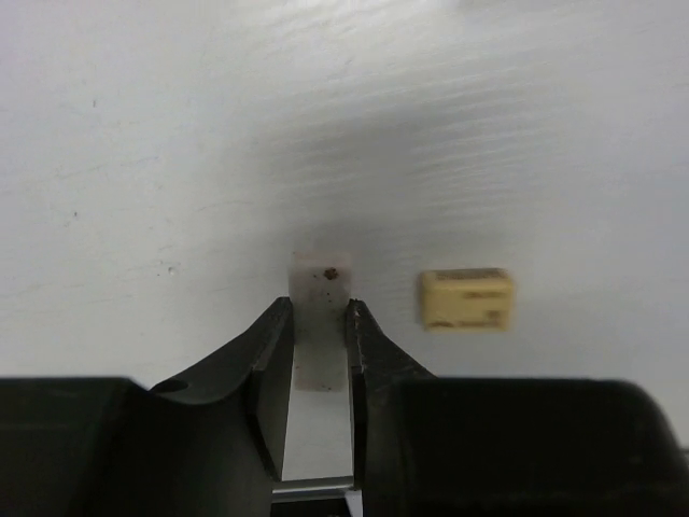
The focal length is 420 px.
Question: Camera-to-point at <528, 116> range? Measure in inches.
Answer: ~5.5 in

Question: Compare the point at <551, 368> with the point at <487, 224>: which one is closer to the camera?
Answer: the point at <487, 224>

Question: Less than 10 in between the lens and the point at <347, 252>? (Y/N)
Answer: Y

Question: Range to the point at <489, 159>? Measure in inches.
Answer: ~5.7 in

